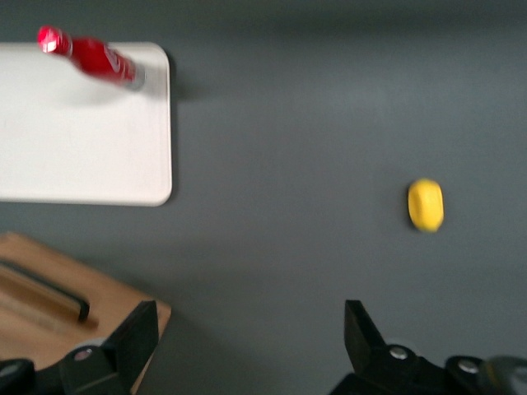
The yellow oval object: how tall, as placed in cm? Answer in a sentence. As it sits, the yellow oval object is 4.3 centimeters tall.
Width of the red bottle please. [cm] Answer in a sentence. The physical width of the red bottle comes out to 4.8 centimeters.
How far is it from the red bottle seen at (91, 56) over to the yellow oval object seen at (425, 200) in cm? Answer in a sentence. Measured point to point, the red bottle seen at (91, 56) and the yellow oval object seen at (425, 200) are 52.9 centimeters apart.
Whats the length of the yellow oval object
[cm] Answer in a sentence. The object referred to as the yellow oval object is roughly 8.7 centimeters long.
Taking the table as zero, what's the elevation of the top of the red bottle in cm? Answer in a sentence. The top of the red bottle is 18.3 centimeters above the table.
